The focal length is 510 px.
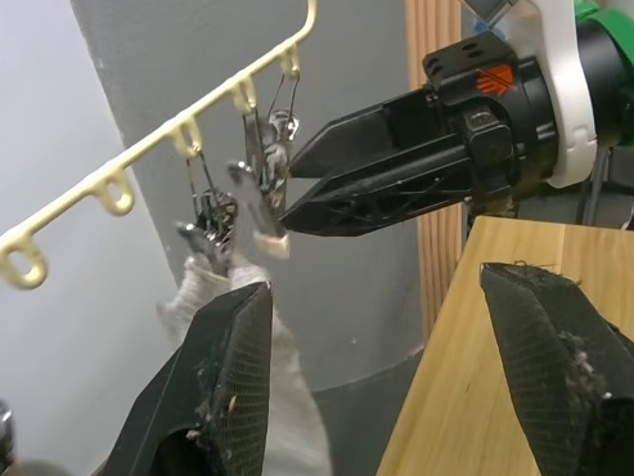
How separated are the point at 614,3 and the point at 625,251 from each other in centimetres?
38.3

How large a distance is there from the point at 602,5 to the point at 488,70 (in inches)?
2.09

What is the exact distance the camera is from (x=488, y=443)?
0.330 m

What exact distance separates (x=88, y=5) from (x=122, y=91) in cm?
14.2

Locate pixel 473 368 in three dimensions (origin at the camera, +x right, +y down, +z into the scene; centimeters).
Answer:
(12.3, 10.1, 38.6)

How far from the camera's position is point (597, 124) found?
17.8 centimetres

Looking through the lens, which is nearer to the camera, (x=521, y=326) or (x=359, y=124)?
(x=521, y=326)

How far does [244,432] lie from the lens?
0.251 feet

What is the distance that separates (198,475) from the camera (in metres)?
0.067

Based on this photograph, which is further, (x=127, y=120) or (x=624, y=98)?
(x=127, y=120)

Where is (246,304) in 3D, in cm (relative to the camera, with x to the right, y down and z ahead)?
(-1.2, 1.1, 8.8)

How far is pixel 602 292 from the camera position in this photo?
444mm

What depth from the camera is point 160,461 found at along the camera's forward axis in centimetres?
6.2

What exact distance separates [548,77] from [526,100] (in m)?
0.010

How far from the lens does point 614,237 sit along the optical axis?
1.690 feet

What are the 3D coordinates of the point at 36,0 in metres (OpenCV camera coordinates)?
(-0.434, -0.368, 0.826)

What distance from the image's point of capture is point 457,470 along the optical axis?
31.8 centimetres

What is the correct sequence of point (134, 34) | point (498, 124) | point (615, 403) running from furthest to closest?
1. point (134, 34)
2. point (498, 124)
3. point (615, 403)

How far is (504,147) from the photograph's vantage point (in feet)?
0.566

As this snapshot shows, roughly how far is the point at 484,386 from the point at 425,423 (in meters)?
0.057

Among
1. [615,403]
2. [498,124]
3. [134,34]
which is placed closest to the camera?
[615,403]

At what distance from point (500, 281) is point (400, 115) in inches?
4.83

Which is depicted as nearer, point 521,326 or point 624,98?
point 521,326
